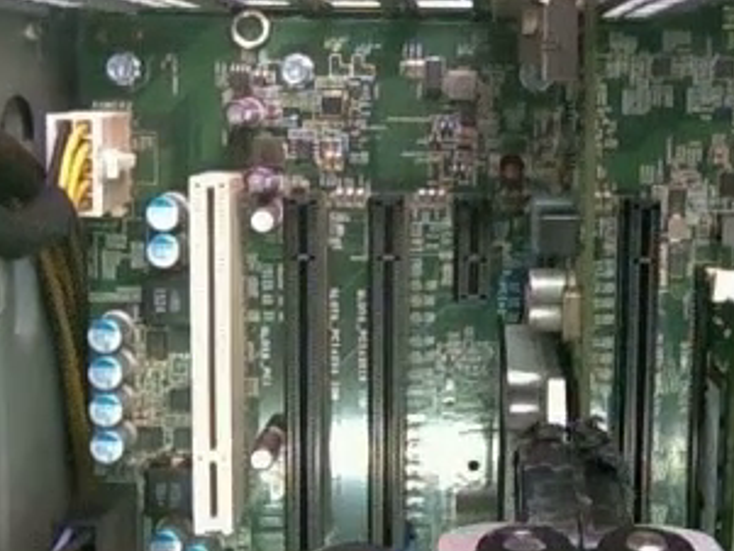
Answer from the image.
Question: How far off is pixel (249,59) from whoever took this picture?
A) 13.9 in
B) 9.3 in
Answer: B

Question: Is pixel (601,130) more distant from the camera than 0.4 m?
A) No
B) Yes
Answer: A

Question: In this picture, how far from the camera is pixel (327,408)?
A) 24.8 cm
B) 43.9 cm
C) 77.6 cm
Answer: A

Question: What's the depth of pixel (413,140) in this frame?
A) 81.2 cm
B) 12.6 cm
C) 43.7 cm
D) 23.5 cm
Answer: D

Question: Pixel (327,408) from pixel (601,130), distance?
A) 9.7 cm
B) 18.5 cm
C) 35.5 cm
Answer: A

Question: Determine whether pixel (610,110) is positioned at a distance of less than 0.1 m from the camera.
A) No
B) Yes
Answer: A

